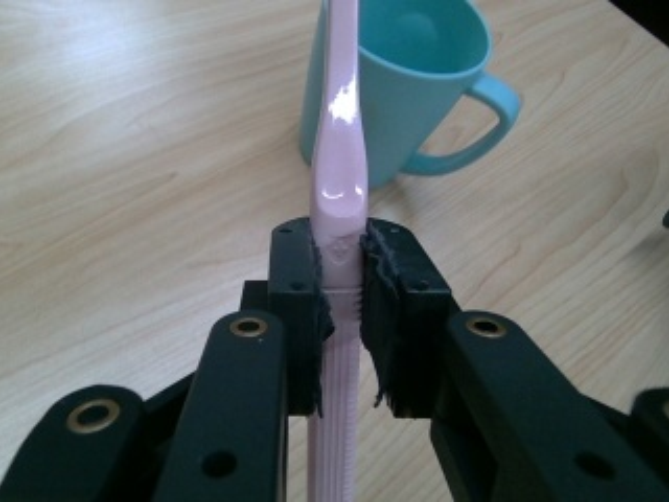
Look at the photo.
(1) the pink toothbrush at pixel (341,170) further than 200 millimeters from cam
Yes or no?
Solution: no
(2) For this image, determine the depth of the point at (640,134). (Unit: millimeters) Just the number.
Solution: 407
